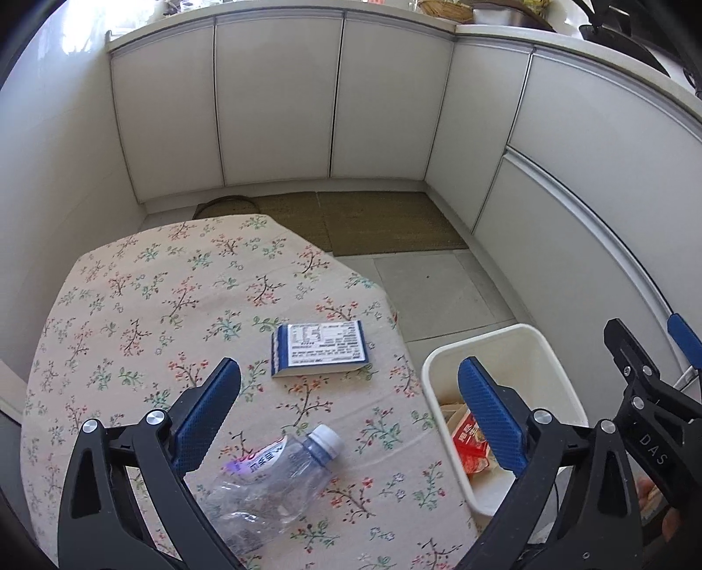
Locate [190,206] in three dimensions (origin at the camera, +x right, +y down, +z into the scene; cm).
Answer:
(-64.1, -32.1, 91.8)

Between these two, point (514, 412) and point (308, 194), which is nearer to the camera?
point (514, 412)

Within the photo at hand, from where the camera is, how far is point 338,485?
201mm

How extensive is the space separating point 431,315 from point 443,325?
44mm

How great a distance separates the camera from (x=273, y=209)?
935 millimetres

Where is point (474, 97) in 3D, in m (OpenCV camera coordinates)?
(0.388, -0.594, 0.631)

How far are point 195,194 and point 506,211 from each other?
1.070 metres

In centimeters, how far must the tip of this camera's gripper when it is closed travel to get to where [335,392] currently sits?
15.6

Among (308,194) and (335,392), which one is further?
(308,194)

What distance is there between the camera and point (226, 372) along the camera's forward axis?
0.093 m

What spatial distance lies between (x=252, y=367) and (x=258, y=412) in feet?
0.174

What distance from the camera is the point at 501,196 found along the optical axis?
0.643m

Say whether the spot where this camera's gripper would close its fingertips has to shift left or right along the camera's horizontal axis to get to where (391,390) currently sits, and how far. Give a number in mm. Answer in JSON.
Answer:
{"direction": "right", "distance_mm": 43}

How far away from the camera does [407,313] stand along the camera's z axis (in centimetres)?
67.8

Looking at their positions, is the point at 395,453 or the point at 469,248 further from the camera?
the point at 469,248

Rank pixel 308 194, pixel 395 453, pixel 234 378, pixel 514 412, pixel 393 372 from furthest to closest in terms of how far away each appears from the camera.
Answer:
1. pixel 308 194
2. pixel 393 372
3. pixel 395 453
4. pixel 234 378
5. pixel 514 412

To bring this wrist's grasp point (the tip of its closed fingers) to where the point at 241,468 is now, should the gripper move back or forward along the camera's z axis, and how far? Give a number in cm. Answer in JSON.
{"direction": "forward", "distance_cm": 4.1}

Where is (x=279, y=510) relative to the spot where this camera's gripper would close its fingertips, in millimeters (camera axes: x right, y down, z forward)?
(-59, 152, 32)

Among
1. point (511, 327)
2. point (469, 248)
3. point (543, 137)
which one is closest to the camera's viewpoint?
point (511, 327)

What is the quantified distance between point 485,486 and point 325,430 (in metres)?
0.355

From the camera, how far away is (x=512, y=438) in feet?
0.201

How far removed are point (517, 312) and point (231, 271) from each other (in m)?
0.726

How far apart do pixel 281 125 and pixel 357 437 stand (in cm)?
89.8

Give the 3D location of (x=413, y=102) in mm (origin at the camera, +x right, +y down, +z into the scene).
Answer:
(225, -656, 783)

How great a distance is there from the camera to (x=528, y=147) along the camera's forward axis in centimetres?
50.1

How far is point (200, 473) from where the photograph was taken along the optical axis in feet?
0.606

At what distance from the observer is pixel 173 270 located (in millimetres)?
342
